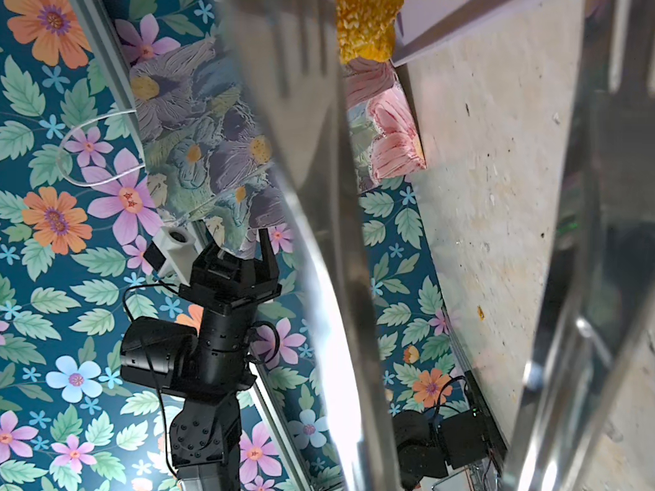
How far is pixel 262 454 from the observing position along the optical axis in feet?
3.011

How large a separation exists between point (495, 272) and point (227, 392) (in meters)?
0.395

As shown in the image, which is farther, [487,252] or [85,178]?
[85,178]

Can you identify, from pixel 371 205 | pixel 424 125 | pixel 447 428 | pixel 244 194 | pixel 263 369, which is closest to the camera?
pixel 424 125

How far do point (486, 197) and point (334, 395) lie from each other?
185mm

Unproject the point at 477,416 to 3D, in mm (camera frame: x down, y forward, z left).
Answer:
(213, 512, -198)

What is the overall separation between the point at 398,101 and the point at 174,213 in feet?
0.694

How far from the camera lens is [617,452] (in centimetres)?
13.1

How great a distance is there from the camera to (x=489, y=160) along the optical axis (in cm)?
19.8

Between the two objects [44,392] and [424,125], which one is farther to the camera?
[44,392]

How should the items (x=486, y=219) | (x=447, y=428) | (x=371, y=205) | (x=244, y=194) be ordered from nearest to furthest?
1. (x=486, y=219)
2. (x=244, y=194)
3. (x=447, y=428)
4. (x=371, y=205)

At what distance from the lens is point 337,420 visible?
0.066 metres

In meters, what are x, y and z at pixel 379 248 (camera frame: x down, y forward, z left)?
(0.006, 0.812, -0.108)

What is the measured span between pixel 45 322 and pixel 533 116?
3.091ft

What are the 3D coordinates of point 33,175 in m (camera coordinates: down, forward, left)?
(-0.100, 0.833, 0.449)

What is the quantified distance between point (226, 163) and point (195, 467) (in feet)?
1.127

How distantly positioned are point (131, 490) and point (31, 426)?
209 millimetres

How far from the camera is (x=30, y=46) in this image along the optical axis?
0.795m

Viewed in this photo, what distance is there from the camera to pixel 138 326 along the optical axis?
1.796ft

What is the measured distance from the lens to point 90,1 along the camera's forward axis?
759 millimetres

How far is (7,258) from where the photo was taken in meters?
0.865

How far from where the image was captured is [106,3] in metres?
0.776
